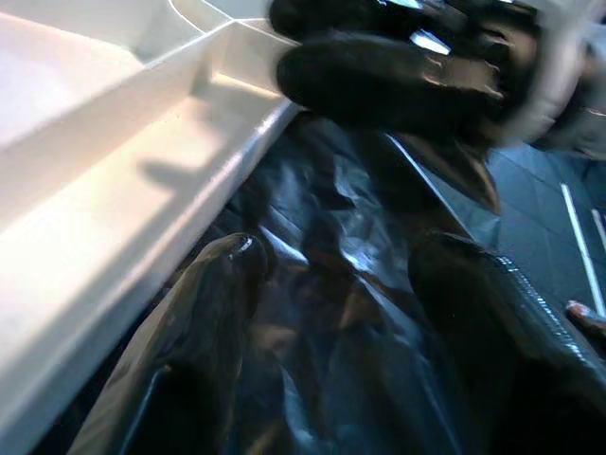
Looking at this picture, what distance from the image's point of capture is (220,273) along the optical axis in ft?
0.242

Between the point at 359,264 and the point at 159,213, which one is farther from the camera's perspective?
the point at 359,264

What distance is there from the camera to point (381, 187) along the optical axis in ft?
0.738

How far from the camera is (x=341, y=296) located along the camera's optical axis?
0.159m

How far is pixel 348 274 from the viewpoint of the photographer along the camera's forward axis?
168mm

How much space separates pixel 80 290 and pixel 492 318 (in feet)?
0.348

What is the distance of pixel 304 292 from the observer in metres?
0.152

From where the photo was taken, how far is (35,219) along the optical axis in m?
0.119

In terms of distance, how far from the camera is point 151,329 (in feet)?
0.203

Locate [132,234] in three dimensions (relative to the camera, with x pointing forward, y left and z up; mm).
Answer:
(128, 59, -3)

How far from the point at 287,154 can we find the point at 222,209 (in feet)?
0.204

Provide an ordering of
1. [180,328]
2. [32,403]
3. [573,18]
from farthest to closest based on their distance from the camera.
[573,18], [32,403], [180,328]

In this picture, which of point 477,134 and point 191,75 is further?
point 191,75

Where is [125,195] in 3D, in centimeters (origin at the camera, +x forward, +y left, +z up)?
(13.8, 6.6, 1.1)

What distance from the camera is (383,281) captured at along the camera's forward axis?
17.2 cm

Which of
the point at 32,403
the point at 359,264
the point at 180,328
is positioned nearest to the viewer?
the point at 180,328

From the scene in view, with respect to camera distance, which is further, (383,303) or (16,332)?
(383,303)

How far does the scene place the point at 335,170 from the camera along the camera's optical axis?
8.60 inches

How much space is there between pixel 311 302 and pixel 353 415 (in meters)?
0.042

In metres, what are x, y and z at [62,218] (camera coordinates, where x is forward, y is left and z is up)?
(0.123, 0.079, 0.003)

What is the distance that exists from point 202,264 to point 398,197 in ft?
0.550

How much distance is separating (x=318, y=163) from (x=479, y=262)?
0.151 metres

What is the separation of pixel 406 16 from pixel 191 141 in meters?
0.110
